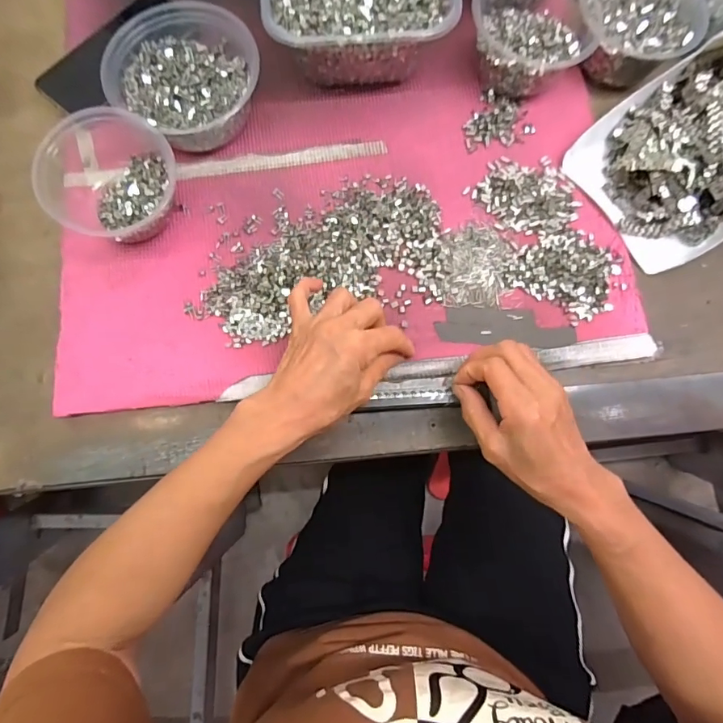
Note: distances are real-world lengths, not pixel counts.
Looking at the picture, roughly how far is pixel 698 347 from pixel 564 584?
0.937 ft

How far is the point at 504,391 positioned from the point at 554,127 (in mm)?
302

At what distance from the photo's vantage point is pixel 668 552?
12.80 inches

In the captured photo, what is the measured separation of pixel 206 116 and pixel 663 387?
470 mm

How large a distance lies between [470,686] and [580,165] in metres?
0.453

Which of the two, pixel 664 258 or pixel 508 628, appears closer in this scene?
pixel 664 258

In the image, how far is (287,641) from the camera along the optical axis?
0.474m

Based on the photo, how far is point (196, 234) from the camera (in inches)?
16.95

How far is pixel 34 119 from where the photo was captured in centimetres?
46.9

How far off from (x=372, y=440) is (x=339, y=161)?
0.886 feet

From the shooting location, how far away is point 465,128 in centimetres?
46.1

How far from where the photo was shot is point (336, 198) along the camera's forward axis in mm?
441

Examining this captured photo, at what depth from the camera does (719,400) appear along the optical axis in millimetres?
408

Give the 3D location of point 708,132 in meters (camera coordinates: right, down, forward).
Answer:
(0.301, -0.199, 0.411)

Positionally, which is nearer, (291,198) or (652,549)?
(652,549)

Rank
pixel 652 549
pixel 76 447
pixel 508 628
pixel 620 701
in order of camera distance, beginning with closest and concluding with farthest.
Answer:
pixel 652 549 < pixel 76 447 < pixel 508 628 < pixel 620 701

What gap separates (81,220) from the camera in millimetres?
417

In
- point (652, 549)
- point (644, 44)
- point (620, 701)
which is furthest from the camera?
point (620, 701)

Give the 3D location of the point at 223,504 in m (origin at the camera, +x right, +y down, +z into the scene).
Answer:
(-0.097, 0.100, 0.319)

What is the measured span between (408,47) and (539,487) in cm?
39.5

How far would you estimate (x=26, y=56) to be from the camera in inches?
18.84

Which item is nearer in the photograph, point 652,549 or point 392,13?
point 652,549

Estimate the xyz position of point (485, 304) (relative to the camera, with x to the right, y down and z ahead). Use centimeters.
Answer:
(11.2, -5.1, 42.1)
